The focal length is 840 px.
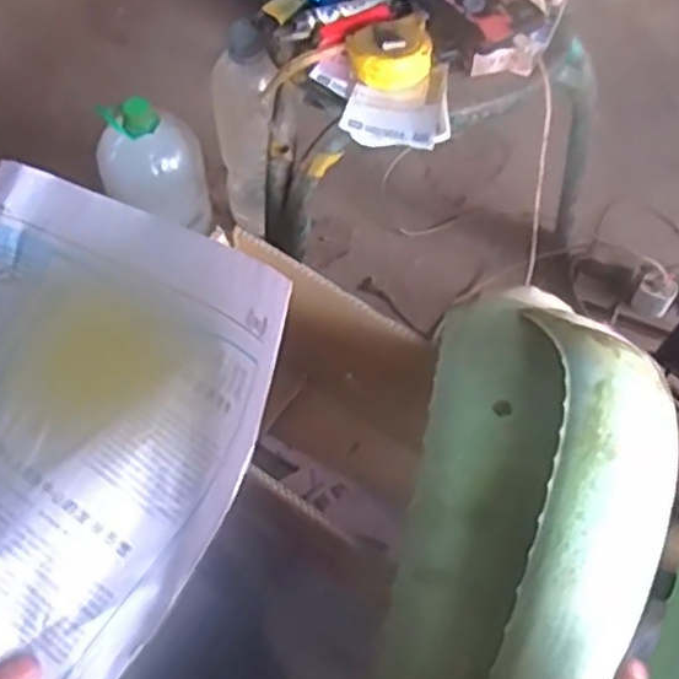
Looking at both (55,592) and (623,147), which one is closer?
(55,592)

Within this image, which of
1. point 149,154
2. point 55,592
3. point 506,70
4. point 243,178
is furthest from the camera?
point 243,178

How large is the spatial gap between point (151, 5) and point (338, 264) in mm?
557

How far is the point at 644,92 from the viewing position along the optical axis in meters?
1.229

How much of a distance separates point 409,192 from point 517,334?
53.3 centimetres

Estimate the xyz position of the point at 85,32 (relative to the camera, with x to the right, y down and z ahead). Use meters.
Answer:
(-0.378, -0.457, 1.252)

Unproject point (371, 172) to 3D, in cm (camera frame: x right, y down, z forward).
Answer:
(4.2, -21.8, 109.0)

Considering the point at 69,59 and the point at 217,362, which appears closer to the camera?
the point at 217,362

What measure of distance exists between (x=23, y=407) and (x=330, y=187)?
27.18 inches

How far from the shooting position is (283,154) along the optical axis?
755 millimetres

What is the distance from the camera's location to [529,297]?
2.162ft

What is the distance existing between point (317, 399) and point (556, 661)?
1.325 ft

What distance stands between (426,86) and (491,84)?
0.203 feet

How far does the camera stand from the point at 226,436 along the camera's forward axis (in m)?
0.437

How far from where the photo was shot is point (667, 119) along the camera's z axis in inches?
47.09

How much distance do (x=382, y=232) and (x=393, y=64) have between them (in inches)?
15.30

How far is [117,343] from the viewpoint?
0.478 m

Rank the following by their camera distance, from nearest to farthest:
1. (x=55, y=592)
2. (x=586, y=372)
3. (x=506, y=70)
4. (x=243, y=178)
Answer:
1. (x=55, y=592)
2. (x=586, y=372)
3. (x=506, y=70)
4. (x=243, y=178)

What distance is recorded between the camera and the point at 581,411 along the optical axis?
0.521 metres

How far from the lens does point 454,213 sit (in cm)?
108.5

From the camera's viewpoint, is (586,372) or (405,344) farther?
(405,344)

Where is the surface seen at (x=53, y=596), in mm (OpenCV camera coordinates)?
(-140, 126, 422)

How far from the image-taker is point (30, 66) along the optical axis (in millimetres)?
1207
